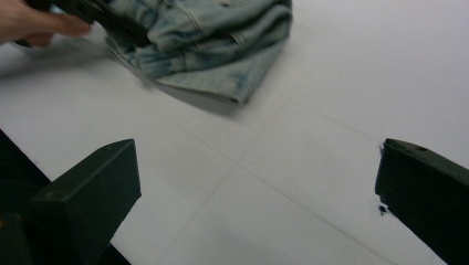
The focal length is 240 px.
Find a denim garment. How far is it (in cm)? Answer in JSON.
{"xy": [217, 38], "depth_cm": 25.4}
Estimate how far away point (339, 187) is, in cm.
19.8
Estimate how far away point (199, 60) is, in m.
0.261
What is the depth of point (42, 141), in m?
0.237
